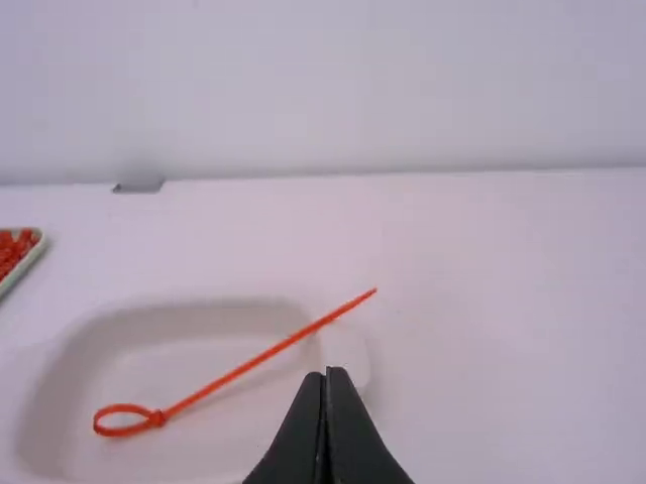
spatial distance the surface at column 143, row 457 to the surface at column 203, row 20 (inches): 17.8
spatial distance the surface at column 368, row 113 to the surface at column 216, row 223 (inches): 9.7
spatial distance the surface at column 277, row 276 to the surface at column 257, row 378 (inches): 4.6
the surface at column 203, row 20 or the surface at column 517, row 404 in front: surface at column 517, row 404
